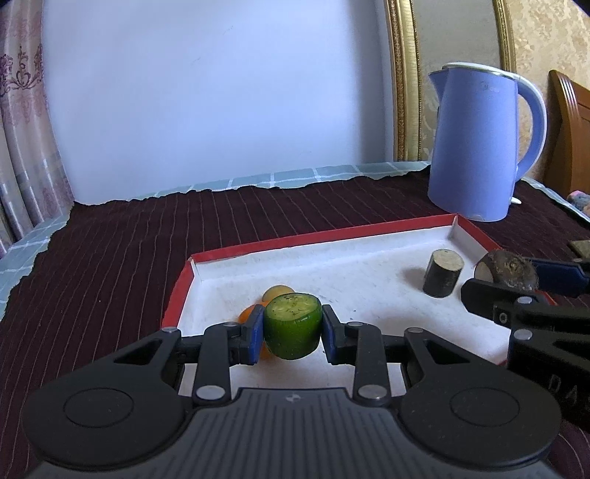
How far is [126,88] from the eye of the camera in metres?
0.668

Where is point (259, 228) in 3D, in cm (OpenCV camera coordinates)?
(-4.5, -2.3, 37.4)

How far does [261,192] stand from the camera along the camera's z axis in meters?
0.479

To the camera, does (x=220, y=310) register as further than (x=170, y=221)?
No

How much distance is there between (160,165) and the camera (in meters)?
0.815

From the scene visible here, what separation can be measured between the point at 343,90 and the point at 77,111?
3.048 ft

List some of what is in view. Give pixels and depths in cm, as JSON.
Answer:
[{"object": "green cucumber chunk", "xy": [293, 326], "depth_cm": 12.7}, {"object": "dark striped cloth", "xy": [111, 251], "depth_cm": 36.0}]

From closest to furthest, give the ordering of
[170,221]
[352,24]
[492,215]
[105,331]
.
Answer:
[105,331] → [492,215] → [170,221] → [352,24]

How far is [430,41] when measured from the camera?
49.9cm

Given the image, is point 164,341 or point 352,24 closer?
point 164,341

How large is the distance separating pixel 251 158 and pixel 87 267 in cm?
58.7

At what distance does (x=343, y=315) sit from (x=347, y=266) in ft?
0.221

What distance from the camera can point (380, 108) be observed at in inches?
27.53

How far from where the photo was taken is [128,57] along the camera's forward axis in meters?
0.611

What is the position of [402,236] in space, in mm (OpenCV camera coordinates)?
(123, -9, 293)

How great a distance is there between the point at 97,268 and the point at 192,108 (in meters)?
0.592

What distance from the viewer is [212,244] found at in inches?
13.77

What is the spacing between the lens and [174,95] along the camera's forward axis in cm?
69.3
